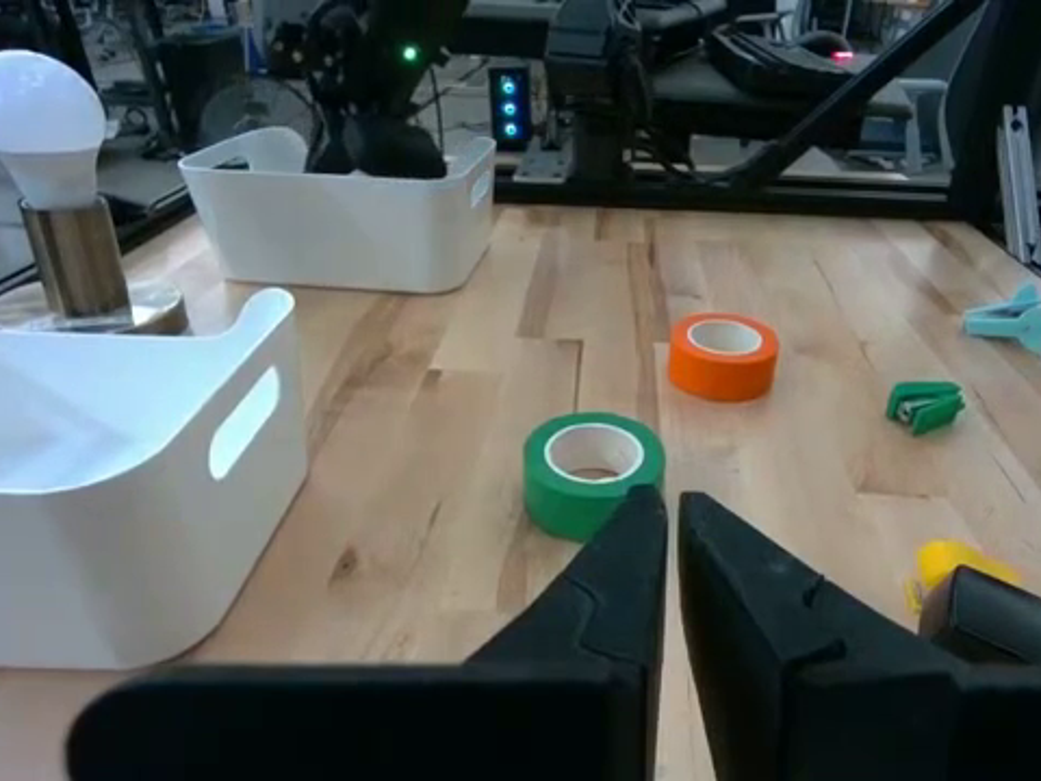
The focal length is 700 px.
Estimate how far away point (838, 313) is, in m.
0.495
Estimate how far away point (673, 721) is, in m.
0.221
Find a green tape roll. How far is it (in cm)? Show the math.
Position in the image: (593, 452)
Edge pixels: (527, 509), (643, 425)
Size in pixels = √((643 - 527)² + (509 - 425)²) = 143 px
Physical size ≈ 6.4 cm
Depth = focal length · physical size / size in pixels = 700 · 6.4 / 143 = 31.3 cm
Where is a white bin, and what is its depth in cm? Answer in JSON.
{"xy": [107, 447], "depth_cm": 32.1}
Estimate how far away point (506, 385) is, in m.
0.395
